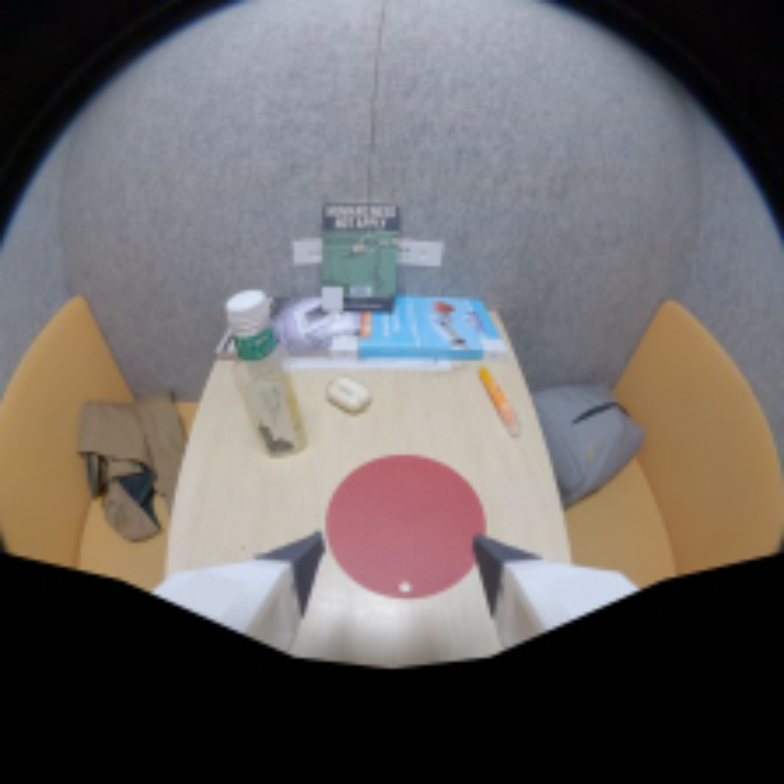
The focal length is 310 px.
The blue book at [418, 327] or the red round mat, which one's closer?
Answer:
the red round mat
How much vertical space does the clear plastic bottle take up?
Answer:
20.0 cm
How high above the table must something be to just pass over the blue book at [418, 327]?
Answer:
2.7 cm
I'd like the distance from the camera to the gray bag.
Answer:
56.2 cm
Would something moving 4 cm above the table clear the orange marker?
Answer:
yes
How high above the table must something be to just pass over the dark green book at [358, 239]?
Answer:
21.3 cm
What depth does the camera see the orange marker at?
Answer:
45.8 cm
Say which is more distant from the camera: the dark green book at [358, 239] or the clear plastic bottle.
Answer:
the dark green book
